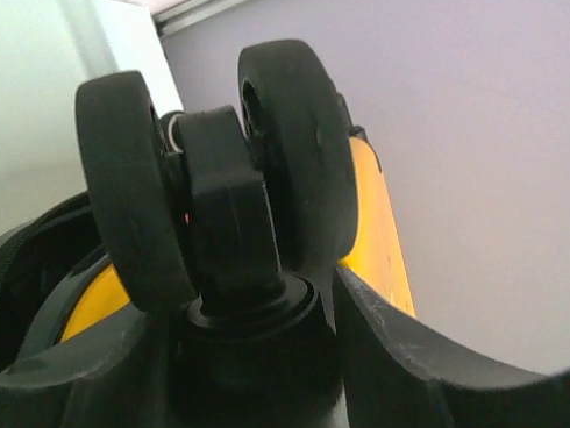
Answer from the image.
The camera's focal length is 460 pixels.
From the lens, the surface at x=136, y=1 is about 52.1 cm away.
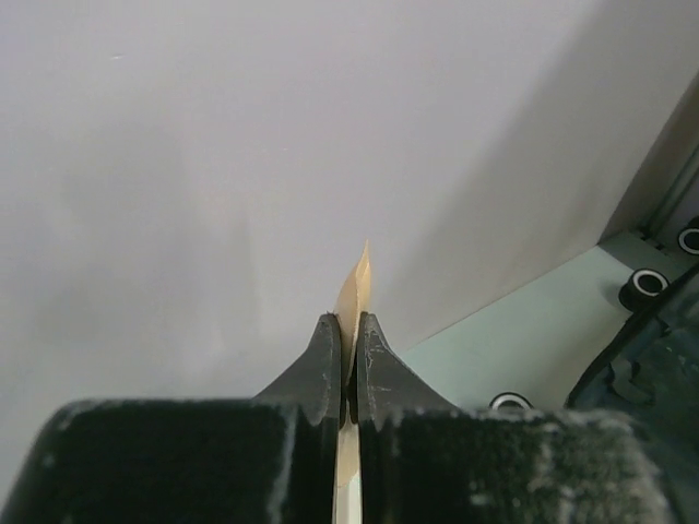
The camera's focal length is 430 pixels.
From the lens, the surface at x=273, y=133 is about 28.3 cm away.
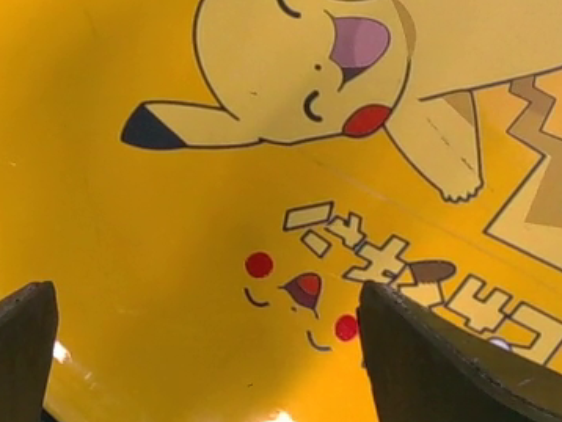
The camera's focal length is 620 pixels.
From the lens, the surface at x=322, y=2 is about 23.9 cm away.
